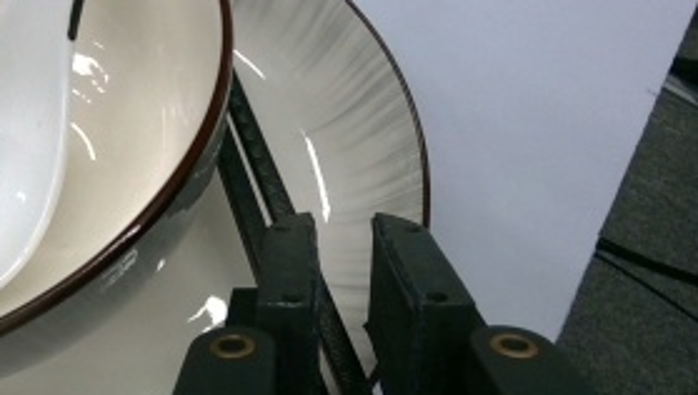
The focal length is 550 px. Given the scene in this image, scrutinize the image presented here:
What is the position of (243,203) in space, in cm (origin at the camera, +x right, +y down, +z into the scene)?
(-2.5, 0.2, 12.7)

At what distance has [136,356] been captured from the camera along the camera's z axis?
0.129m

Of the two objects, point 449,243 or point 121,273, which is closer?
point 121,273

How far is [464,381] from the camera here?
0.075 m

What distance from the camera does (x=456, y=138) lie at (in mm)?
181

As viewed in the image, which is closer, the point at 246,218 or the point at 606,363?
the point at 246,218

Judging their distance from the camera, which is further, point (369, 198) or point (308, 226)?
point (369, 198)

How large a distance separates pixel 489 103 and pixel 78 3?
131 millimetres

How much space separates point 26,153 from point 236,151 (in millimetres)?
48

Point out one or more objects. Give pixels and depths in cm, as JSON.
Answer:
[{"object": "black chopsticks", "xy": [349, 378], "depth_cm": 9.6}]

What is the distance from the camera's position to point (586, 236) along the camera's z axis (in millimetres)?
174

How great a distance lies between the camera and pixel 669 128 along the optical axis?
3.698 feet

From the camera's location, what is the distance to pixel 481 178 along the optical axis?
17.6cm

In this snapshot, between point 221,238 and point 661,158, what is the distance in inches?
44.68

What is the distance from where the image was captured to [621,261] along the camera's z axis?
969mm

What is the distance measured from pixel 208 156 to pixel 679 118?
1258 millimetres

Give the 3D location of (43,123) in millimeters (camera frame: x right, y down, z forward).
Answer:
(-64, -16, 109)

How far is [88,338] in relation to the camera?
128mm
